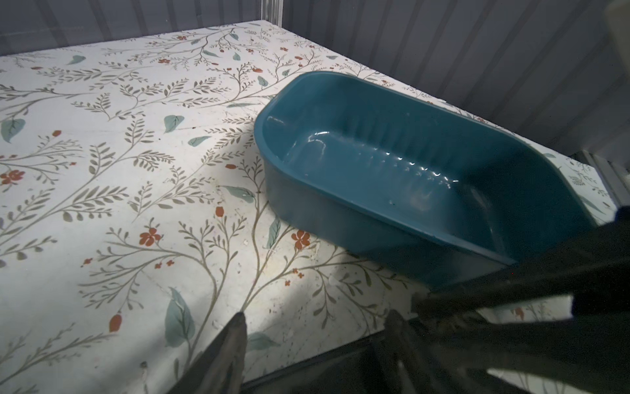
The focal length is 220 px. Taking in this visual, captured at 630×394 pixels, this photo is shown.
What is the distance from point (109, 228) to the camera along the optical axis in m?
0.152

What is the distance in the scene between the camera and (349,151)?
0.252 metres

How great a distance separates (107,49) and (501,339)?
0.471 metres

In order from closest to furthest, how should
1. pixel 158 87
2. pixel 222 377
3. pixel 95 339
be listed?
1. pixel 222 377
2. pixel 95 339
3. pixel 158 87

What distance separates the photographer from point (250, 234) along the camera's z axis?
6.71 inches

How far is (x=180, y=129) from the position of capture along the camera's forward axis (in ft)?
0.752

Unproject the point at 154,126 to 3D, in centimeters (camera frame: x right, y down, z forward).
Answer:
(-16.3, -6.6, 22.4)

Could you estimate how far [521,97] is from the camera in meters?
0.416

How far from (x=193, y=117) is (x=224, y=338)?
237mm

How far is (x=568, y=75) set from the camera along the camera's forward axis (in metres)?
0.371

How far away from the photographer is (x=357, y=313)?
15.0 cm

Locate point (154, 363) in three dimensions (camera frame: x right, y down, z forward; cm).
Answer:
(-8.3, 8.0, 11.4)

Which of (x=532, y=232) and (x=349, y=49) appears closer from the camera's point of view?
(x=532, y=232)

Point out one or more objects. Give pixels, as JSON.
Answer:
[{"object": "blue tray", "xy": [409, 211]}, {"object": "stapler", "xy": [340, 368]}]

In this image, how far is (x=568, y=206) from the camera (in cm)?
17.5

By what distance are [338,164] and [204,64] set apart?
10.07 inches

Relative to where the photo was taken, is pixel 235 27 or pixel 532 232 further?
pixel 235 27

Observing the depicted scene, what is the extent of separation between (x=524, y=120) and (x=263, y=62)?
50.5 cm
